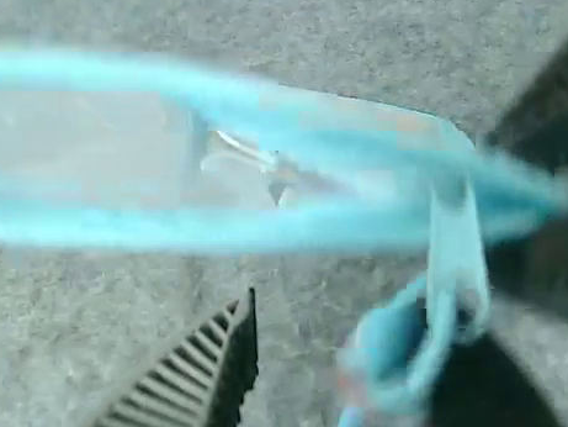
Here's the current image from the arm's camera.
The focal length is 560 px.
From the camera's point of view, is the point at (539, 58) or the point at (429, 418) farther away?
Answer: the point at (539, 58)
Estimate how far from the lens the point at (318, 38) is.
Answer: 285 millimetres
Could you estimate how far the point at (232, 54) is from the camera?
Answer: 293 millimetres
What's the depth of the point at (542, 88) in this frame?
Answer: 112 millimetres
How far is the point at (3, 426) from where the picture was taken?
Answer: 228 millimetres
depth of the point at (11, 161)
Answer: 282 millimetres
